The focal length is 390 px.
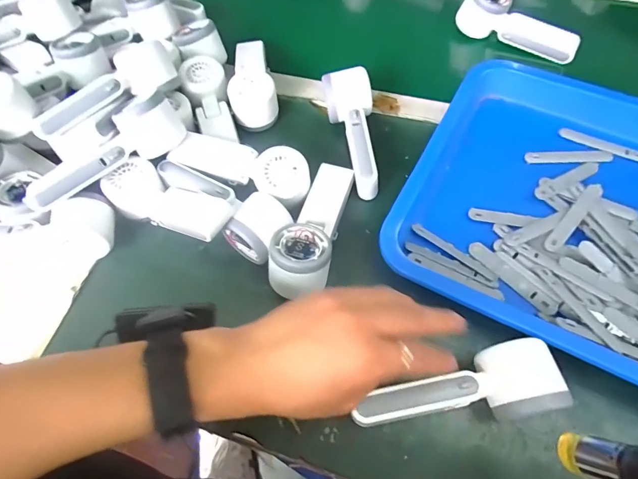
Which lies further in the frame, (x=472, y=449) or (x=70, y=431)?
(x=472, y=449)

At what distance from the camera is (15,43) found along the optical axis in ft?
1.587

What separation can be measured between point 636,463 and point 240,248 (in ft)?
1.109

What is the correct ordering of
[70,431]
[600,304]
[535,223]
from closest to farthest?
[70,431] < [600,304] < [535,223]

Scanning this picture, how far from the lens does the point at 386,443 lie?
0.331 meters

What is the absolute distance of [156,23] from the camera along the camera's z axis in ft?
1.740

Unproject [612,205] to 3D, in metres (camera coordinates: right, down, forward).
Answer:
(0.307, -0.036, 0.425)

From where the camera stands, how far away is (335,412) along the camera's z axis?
0.256 meters

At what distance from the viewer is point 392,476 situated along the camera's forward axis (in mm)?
323

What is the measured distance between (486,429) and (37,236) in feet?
1.560

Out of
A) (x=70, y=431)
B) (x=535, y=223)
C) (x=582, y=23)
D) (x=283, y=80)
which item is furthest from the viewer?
(x=582, y=23)

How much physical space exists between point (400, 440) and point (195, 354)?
195 mm

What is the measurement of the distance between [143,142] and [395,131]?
0.985ft

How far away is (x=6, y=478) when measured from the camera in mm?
196

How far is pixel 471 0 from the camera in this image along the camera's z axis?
1.879 feet

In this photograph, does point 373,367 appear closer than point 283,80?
Yes

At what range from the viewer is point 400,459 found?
1.073ft

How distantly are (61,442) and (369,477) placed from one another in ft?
0.763

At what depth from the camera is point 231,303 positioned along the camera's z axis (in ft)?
1.360

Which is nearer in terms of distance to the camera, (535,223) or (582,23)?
(535,223)

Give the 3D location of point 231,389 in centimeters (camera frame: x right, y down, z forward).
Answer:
(-5.3, 9.0, 23.3)

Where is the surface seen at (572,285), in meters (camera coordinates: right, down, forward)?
(0.239, 0.043, 0.381)

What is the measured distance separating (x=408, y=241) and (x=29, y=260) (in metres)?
0.430
